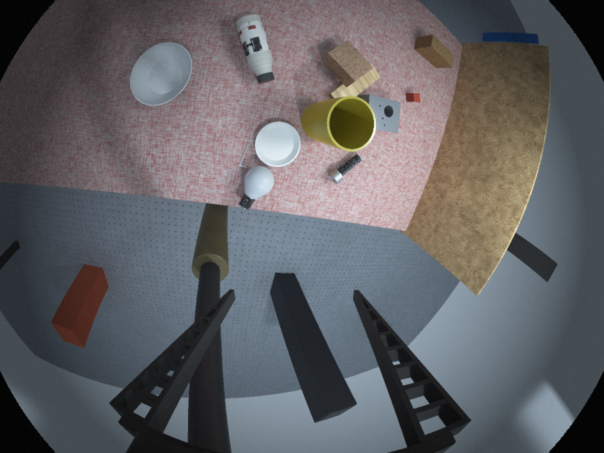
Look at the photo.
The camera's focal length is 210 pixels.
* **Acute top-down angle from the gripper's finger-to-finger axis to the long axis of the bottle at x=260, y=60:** 76°
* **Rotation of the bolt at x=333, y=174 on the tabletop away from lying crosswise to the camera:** 37°
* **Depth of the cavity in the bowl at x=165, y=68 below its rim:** 32 millimeters
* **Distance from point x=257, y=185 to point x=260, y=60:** 221 millimeters
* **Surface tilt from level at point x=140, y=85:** 51°
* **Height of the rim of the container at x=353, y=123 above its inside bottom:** 123 millimeters
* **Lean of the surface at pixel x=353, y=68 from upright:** 78°
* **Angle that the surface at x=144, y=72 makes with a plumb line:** 44°
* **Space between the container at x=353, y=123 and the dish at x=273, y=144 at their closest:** 15 millimeters
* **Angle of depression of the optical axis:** 56°
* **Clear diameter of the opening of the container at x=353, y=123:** 79 millimeters
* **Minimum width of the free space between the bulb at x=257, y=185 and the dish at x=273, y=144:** 7 millimeters
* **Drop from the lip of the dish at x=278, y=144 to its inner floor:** 11 millimeters
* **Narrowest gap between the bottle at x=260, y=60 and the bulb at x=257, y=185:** 154 millimeters
